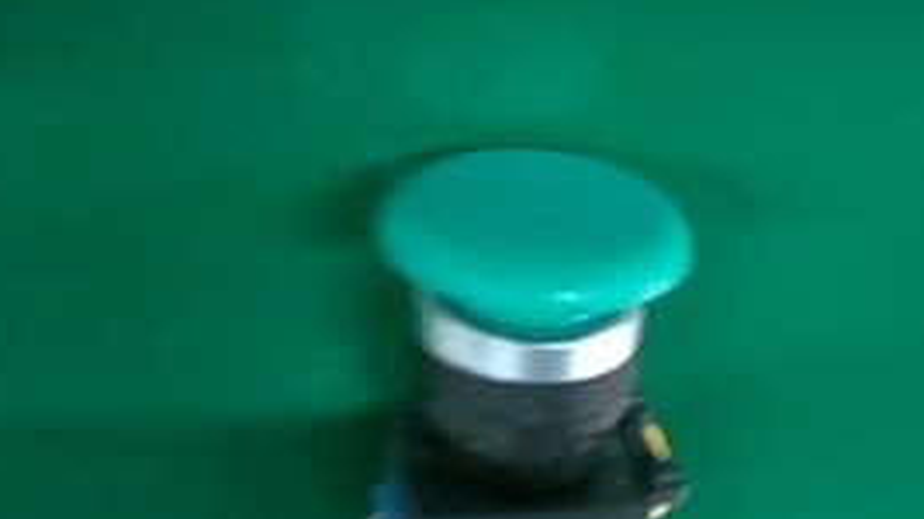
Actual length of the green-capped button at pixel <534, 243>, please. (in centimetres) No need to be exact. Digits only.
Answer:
4
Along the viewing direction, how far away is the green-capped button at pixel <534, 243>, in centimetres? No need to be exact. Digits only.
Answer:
17
